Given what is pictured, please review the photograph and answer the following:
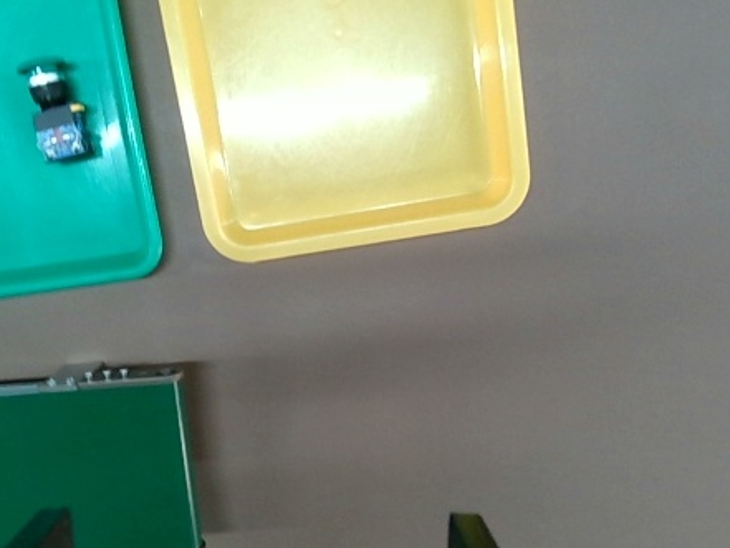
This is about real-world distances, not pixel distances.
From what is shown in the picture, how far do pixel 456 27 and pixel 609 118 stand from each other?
0.480ft

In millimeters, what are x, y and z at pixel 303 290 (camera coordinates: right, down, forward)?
(-54, 14, 551)

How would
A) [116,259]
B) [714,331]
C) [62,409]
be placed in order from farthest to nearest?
[714,331]
[116,259]
[62,409]

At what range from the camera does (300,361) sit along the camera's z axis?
1.840 feet

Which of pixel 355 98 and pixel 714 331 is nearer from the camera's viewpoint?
pixel 355 98

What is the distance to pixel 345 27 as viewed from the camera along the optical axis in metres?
0.520

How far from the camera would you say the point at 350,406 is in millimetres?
570

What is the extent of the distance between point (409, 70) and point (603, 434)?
1.183ft

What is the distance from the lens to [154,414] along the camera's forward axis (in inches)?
19.47

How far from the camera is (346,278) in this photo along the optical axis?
1.811ft

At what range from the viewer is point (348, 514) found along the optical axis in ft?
1.921

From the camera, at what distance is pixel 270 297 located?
550 mm

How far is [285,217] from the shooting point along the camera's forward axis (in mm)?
543

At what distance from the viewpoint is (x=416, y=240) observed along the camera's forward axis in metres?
0.550

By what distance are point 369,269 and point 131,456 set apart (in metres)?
0.250

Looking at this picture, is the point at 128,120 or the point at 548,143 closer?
the point at 128,120

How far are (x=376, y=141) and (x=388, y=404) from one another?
0.750 feet

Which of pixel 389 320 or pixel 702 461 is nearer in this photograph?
pixel 389 320

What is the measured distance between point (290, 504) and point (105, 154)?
0.352 m

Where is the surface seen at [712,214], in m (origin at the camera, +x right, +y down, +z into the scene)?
(0.289, -0.049, 0.562)

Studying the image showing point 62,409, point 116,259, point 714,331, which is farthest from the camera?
point 714,331

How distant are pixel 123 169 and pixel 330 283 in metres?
0.200

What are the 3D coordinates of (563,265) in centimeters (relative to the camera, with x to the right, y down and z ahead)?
(16.7, -0.7, 56.1)
